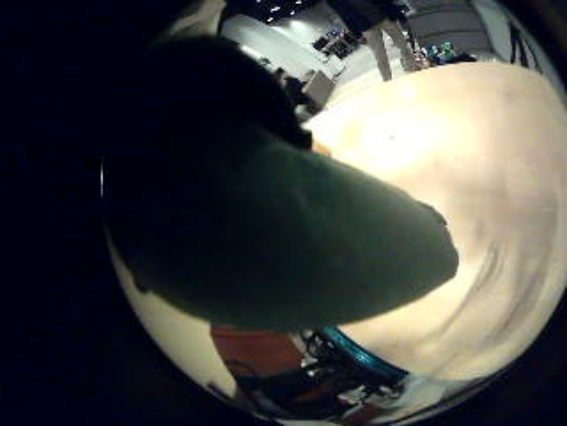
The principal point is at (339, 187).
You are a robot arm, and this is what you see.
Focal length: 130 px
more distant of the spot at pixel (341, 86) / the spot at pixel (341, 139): the spot at pixel (341, 86)
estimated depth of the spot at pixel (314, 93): 95.2 inches
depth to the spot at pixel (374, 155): 11.1 inches
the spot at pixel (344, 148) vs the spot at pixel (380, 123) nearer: the spot at pixel (380, 123)
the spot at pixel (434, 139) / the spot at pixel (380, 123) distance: 5.9 inches
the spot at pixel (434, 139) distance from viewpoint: 7.7 inches
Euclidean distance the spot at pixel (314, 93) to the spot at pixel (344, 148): 111.8 inches
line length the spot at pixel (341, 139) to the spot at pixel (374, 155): 6.2 inches
